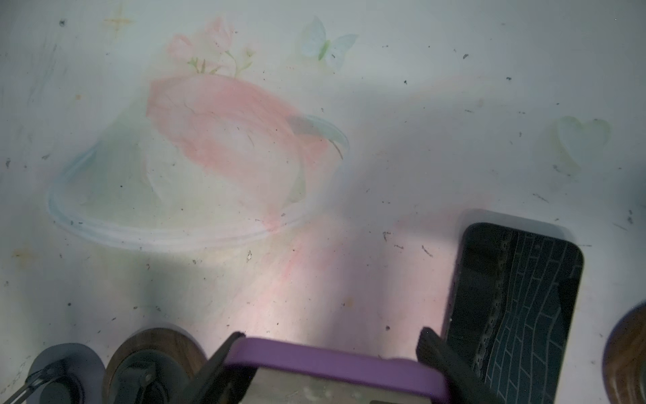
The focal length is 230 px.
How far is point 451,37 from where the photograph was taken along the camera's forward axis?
0.174m

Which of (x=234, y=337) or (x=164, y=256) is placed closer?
(x=234, y=337)

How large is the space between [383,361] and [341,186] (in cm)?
12.5

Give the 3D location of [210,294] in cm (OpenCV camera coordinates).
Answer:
(-9.6, 6.3, 18.5)

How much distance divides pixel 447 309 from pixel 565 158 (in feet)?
0.424

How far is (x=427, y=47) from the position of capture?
17.6cm

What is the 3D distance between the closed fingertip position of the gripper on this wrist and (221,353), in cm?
4.0

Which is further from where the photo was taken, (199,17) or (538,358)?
(199,17)

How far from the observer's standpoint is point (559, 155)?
0.526ft

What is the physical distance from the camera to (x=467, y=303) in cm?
15.4

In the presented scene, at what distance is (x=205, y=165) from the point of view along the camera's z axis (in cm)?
19.2

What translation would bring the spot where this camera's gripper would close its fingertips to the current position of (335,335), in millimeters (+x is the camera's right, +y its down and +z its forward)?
(6, 36, 76)

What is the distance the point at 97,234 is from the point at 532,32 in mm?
382

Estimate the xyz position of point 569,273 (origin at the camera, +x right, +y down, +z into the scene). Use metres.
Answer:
(0.158, 0.037, 0.148)

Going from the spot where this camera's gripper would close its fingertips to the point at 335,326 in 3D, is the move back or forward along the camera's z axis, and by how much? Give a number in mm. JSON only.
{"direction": "forward", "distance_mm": 76}

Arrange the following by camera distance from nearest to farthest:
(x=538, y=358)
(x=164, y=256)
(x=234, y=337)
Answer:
(x=234, y=337) → (x=538, y=358) → (x=164, y=256)

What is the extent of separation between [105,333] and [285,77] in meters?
0.253

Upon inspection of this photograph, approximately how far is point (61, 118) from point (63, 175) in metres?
0.051

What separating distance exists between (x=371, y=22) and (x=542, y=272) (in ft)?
0.689

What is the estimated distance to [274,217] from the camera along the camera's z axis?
0.182 m

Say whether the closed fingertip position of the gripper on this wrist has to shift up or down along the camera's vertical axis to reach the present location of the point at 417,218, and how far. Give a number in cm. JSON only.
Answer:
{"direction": "up", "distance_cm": 4.6}

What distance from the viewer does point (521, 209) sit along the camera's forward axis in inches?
6.35

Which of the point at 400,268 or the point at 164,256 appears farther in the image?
the point at 164,256

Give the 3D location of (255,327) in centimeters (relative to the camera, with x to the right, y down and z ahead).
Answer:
(-5.7, 8.5, 17.8)

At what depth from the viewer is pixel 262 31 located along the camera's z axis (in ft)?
0.632

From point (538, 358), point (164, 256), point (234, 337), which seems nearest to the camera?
point (234, 337)

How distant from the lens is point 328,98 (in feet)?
0.599
